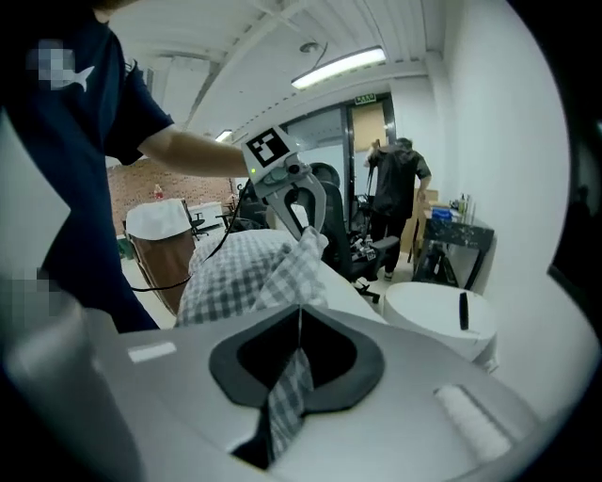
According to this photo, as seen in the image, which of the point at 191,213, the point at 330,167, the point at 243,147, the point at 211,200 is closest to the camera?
the point at 243,147

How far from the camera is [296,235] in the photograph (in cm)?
22.5

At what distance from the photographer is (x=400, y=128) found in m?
1.515

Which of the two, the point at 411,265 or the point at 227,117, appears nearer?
the point at 411,265

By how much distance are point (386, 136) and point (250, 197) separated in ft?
8.099

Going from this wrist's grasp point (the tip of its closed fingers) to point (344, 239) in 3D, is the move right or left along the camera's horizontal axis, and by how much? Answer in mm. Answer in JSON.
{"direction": "right", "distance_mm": 251}

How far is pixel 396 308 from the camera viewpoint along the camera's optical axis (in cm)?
62.7

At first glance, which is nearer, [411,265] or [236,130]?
[411,265]

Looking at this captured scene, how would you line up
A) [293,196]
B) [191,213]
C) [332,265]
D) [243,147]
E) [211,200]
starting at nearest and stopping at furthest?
[243,147]
[293,196]
[332,265]
[191,213]
[211,200]

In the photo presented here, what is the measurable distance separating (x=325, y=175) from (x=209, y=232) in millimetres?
3906

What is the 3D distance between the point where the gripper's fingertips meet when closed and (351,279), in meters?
0.892

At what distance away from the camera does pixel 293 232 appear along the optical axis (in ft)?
0.738

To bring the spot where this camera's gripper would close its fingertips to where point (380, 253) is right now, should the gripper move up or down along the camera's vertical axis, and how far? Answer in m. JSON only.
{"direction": "down", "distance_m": 0.062}

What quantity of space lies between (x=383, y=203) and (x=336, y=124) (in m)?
2.170

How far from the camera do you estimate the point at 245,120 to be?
2942mm

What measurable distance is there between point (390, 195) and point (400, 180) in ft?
0.545

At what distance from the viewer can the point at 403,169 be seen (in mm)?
1061

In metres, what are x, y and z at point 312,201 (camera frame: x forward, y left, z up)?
(0.242, -0.019, 0.059)

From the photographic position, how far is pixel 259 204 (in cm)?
198.6

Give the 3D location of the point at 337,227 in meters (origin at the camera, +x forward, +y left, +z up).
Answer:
(0.750, -0.190, 0.047)

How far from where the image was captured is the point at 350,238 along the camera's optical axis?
108.5cm

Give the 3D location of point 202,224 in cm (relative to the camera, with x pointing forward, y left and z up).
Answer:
(367.1, 290.3, 33.8)

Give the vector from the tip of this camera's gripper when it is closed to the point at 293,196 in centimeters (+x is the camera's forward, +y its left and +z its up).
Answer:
(14.1, 0.7, 12.4)

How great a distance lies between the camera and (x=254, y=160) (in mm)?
196

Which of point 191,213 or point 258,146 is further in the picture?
point 191,213

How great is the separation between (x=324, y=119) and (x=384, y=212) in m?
2.483

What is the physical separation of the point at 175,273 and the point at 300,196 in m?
1.145
